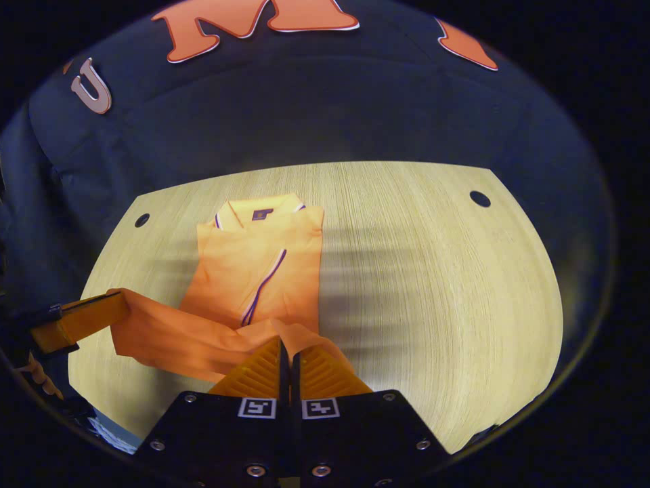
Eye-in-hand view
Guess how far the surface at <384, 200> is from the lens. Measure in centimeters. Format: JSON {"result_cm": 40.4}
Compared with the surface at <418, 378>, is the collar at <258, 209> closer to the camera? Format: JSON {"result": false}
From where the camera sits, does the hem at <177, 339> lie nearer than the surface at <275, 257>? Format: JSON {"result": true}
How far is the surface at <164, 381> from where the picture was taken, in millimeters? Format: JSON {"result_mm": 191}
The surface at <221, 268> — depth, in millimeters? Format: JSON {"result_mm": 316}
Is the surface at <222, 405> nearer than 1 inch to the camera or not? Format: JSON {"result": false}
